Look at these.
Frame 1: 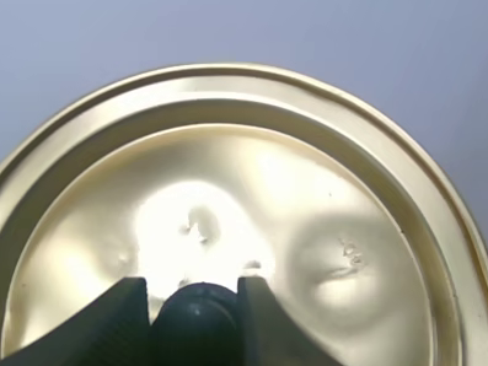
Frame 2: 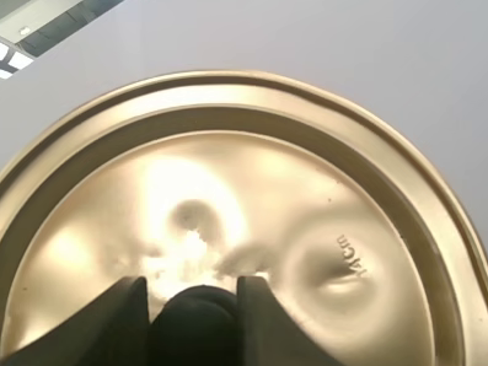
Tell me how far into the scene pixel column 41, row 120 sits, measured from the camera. 34.5 cm
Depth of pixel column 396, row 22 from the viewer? 35.5 cm
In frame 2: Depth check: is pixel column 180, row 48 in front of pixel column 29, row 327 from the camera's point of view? No
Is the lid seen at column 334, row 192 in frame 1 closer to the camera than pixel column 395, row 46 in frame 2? Yes
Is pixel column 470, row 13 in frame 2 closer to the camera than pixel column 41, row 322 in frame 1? No
